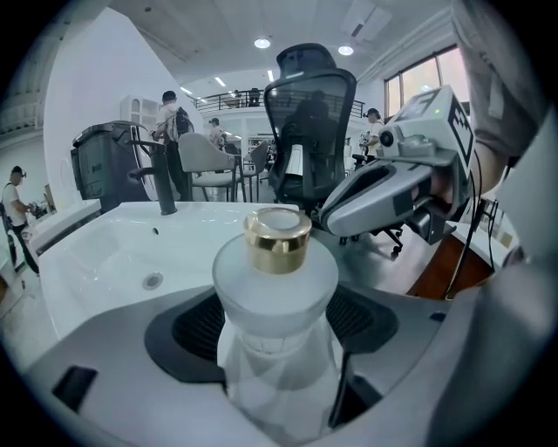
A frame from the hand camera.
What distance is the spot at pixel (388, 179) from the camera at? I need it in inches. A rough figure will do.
3 in
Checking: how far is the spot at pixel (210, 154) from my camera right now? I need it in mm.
793 mm
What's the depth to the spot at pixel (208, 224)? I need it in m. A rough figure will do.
0.27 m
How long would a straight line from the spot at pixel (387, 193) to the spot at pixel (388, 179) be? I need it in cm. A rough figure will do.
2 cm
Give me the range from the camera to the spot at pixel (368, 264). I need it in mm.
814 mm
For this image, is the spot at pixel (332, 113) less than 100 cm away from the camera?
Yes
